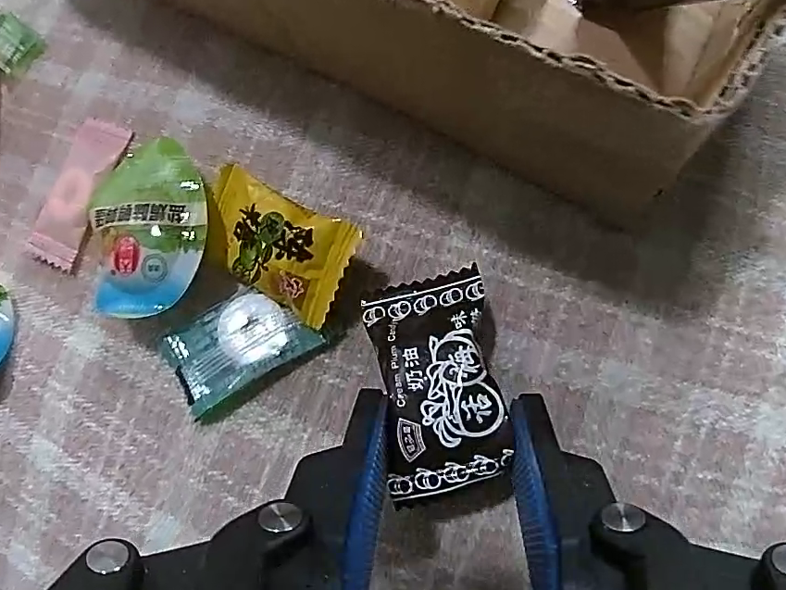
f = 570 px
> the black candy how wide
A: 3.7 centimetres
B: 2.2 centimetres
B
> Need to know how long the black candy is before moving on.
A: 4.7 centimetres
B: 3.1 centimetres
A
